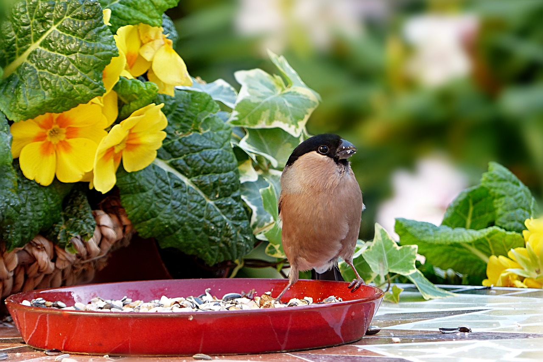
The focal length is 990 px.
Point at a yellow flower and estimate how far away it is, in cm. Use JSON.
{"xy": [58, 144], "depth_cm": 64.5}
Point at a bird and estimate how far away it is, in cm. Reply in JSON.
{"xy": [320, 208], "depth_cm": 66.1}
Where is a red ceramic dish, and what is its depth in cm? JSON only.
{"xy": [196, 324], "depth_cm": 53.7}
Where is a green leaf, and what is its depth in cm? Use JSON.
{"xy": [191, 185], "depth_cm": 70.0}
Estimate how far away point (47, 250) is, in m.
0.640
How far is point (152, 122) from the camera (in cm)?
65.7
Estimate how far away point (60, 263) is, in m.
0.649
